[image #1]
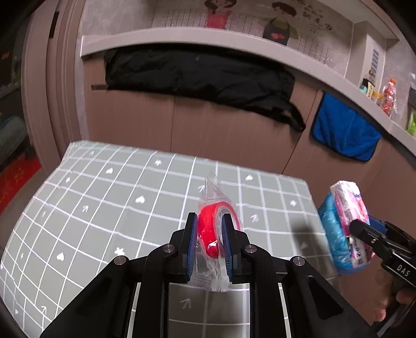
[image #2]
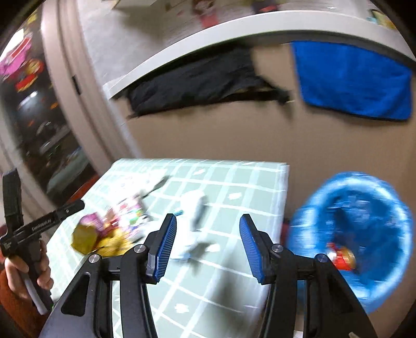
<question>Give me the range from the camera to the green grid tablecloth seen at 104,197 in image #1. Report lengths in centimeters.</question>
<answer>23.6</answer>
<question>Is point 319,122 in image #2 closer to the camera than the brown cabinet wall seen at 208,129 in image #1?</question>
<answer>yes</answer>
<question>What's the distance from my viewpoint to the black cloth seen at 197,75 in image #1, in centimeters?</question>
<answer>40.9</answer>
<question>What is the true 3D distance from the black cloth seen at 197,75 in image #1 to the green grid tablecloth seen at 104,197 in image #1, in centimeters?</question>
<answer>40.7</answer>
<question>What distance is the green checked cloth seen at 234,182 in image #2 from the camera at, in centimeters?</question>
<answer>29.8</answer>
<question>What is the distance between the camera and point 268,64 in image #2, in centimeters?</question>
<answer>30.4</answer>
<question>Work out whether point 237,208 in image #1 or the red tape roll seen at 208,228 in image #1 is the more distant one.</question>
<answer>point 237,208 in image #1</answer>
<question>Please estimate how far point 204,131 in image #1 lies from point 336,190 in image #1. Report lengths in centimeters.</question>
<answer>45.7</answer>
